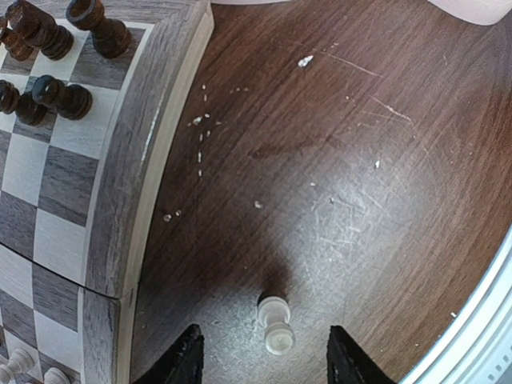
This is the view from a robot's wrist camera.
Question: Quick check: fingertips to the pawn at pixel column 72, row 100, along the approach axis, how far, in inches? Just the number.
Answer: 1.1

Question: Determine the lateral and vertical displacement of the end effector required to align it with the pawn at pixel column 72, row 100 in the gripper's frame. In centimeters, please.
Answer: left by 7.7; up by 8.8

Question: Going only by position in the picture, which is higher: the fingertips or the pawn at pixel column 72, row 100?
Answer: the pawn at pixel column 72, row 100

